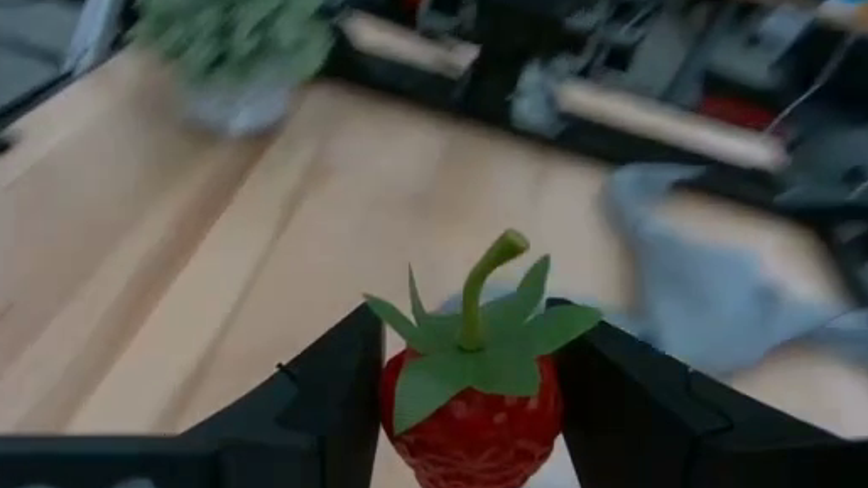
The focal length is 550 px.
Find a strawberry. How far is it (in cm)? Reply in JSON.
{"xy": [470, 397], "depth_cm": 8.1}
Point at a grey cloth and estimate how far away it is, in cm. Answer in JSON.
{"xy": [715, 313], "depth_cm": 37.6}
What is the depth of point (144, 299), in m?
0.330
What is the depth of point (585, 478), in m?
0.085
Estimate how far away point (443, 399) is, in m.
0.081
